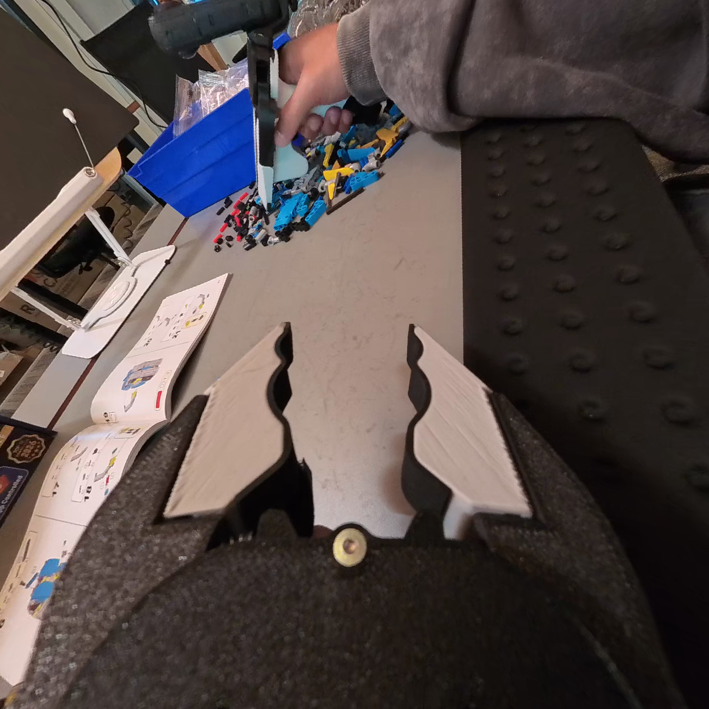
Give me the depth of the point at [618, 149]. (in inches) It's roughly 6.8 inches from the lens.
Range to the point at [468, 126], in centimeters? 24.3 centimeters, roughly.
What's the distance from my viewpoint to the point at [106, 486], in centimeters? Somewhere near 23.8 centimeters.
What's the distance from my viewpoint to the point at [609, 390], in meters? Around 0.116 meters.
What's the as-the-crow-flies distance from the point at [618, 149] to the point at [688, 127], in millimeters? Somewhere around 50 millimeters.
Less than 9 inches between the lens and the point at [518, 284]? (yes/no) yes
